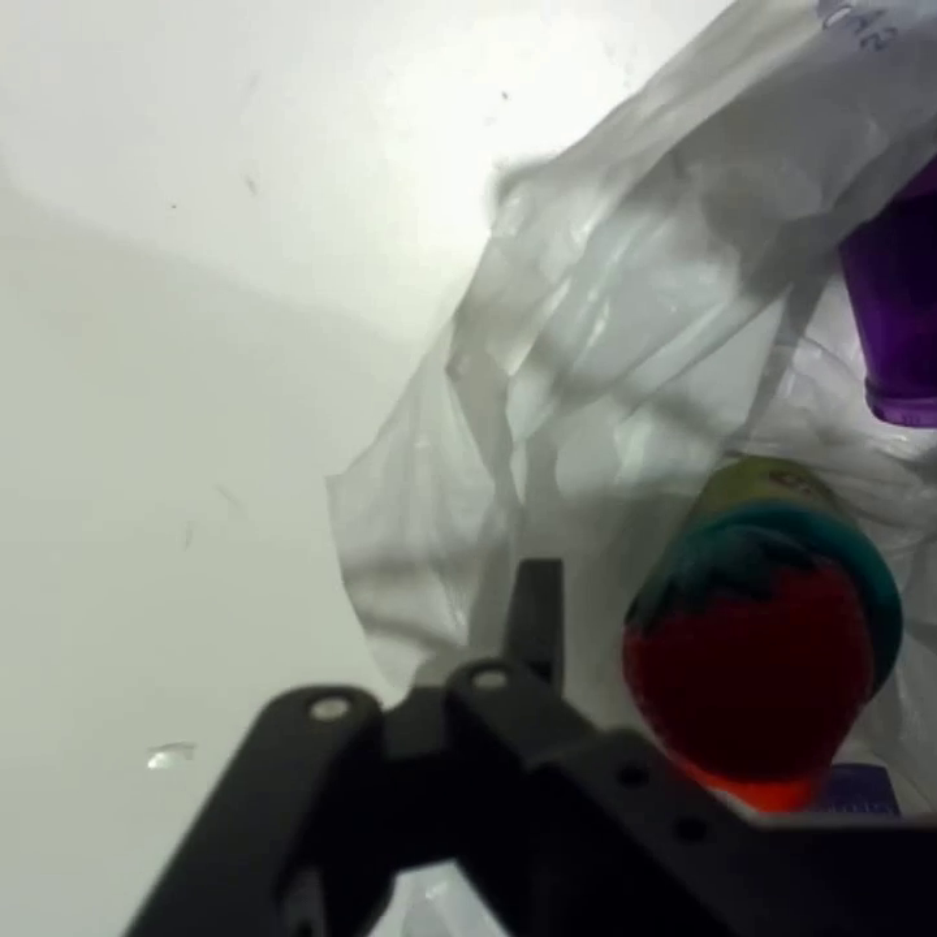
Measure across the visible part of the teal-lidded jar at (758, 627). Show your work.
True size ≈ 4.6 cm
Edge pixels: (656, 563), (871, 698)
Apparent size = √((871 - 656)² + (698 - 563)²) = 254 px
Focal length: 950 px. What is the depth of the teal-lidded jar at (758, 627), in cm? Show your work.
Depth = focal length · true size / apparent size = 950 · 4.6 / 254 = 17.2 cm
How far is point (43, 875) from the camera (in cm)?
30.1
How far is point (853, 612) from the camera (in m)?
0.164
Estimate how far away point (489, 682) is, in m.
0.117
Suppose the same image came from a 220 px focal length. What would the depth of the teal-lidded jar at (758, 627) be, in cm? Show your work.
Depth = focal length · true size / apparent size = 220 · 4.6 / 254 = 4.0 cm
